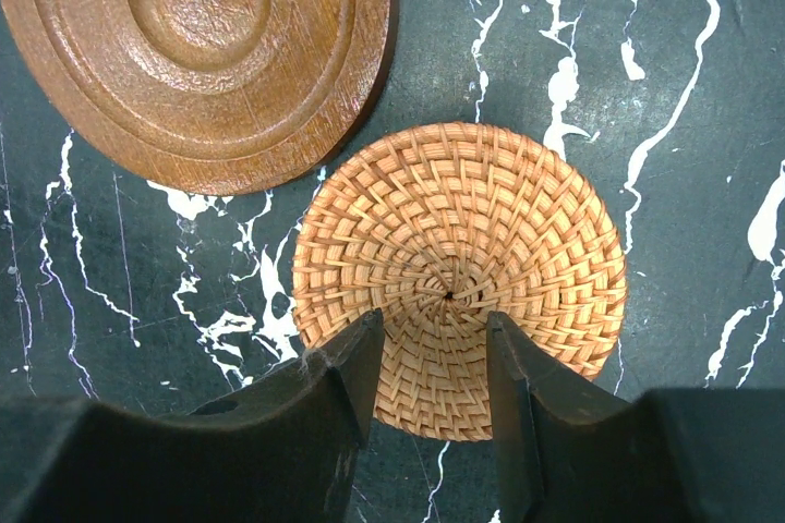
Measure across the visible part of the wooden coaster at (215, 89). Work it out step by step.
Actual size ≈ 9.7 cm
Edges: (49, 97), (376, 97)
Size in pixels = 376 - 49 = 327 px
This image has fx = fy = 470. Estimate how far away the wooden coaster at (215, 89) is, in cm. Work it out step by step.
Depth = focal length · actual size / size in pixels = 470 · 9.7 / 327 = 13.9 cm
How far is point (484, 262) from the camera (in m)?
0.147
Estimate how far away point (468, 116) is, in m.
0.140
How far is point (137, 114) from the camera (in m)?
0.138
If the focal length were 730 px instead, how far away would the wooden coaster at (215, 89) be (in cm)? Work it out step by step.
Depth = focal length · actual size / size in pixels = 730 · 9.7 / 327 = 21.7 cm
